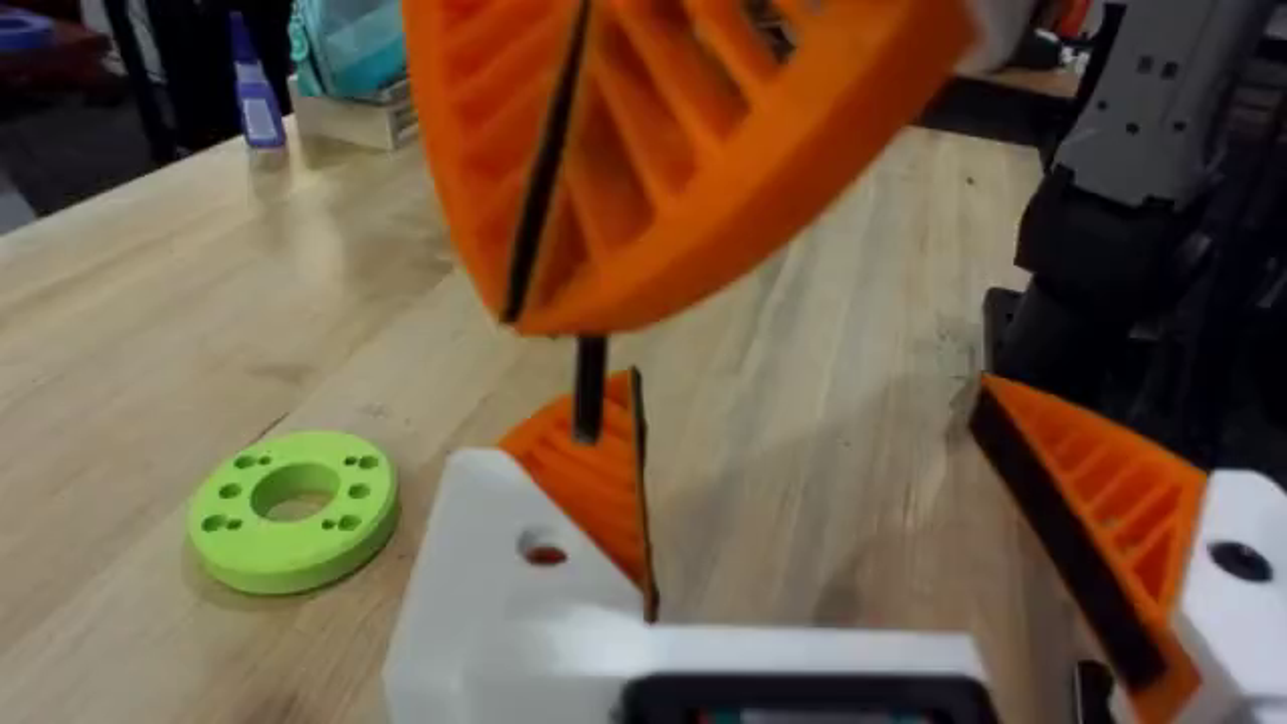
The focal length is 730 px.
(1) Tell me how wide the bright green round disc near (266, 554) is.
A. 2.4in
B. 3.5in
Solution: B
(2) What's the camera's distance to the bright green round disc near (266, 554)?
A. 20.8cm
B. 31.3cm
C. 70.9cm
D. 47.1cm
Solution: B
